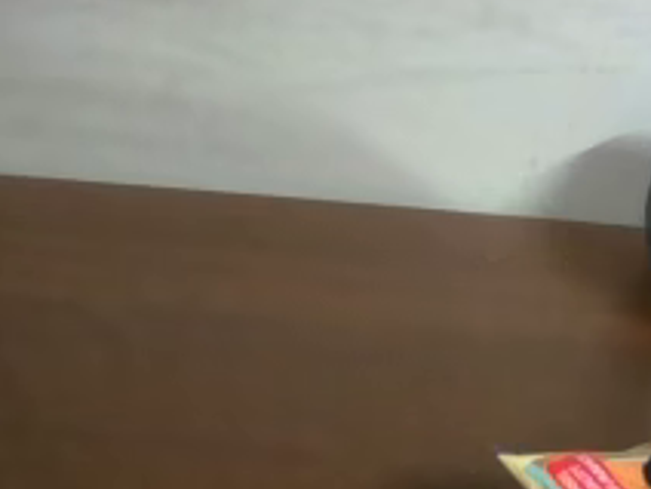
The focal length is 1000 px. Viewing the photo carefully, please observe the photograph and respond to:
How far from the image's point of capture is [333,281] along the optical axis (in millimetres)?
537

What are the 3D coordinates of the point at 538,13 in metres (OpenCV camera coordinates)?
(0.121, -0.131, 0.591)

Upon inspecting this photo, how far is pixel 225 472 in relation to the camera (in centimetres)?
38.5

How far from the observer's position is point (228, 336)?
477mm

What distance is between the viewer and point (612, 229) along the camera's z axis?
0.635m

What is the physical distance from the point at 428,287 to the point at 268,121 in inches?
6.02

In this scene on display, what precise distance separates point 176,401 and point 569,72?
32.3cm

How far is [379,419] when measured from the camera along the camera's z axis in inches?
16.85

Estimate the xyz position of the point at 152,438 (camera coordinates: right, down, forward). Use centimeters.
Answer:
(-7.1, 7.9, 39.8)

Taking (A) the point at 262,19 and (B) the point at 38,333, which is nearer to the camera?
(B) the point at 38,333

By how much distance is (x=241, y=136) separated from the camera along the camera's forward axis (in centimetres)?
62.2

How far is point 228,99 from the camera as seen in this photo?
613 millimetres

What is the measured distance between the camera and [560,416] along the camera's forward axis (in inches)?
17.40

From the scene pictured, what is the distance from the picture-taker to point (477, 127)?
62.1 centimetres

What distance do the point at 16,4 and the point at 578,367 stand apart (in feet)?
1.235

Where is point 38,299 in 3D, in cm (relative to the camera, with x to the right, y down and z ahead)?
(-14.3, 2.8, 49.0)

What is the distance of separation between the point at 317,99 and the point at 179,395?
246mm

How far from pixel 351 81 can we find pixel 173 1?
11.4 centimetres

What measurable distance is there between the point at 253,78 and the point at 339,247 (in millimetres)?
117

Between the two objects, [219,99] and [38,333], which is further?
[219,99]
